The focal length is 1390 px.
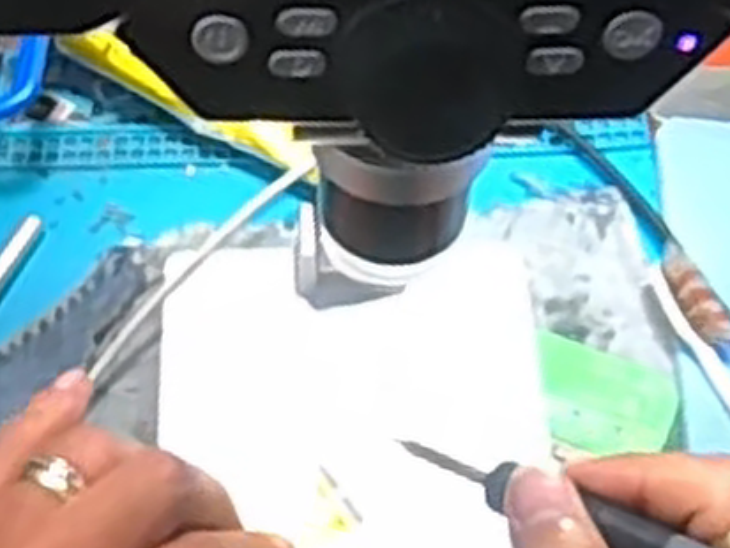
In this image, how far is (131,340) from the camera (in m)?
0.454

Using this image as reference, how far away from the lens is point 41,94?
0.505 m

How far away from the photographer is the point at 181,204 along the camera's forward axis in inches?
19.16

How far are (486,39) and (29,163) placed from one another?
0.989ft

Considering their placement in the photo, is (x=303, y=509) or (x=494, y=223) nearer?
(x=303, y=509)

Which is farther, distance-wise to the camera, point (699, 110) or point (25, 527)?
point (699, 110)

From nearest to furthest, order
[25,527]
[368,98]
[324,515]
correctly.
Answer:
[368,98], [25,527], [324,515]

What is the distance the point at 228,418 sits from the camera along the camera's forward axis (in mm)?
439

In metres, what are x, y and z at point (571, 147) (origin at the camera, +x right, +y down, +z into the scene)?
(0.074, -0.046, 0.499)

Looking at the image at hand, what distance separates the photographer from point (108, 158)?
0.496 meters

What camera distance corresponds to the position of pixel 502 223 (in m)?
0.484

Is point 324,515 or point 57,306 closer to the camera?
point 324,515

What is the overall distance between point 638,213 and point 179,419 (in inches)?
6.85

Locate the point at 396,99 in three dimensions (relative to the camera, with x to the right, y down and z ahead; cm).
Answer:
(0.5, -2.8, 22.5)

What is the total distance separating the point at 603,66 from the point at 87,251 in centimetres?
27.7

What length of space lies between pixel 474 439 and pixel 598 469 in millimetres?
77

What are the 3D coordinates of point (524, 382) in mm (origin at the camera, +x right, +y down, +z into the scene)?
(50, 34, 443)

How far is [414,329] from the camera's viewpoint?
45.4cm

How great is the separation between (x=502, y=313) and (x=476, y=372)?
0.022m

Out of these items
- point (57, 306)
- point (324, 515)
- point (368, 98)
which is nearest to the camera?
point (368, 98)

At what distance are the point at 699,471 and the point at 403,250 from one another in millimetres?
103

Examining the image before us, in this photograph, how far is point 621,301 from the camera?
0.470m

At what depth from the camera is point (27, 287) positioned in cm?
46.9
